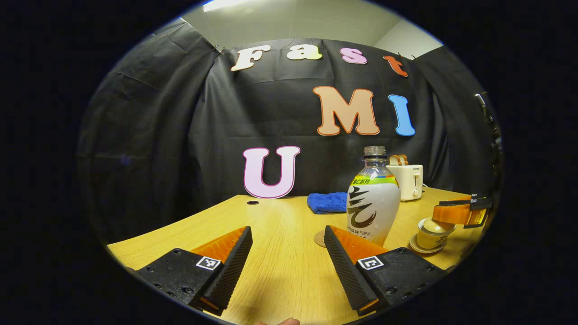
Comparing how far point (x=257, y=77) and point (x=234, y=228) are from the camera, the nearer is point (x=234, y=228).
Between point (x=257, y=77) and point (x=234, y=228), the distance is 906 mm.
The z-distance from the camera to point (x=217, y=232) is 299 mm.
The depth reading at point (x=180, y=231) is 258 mm.
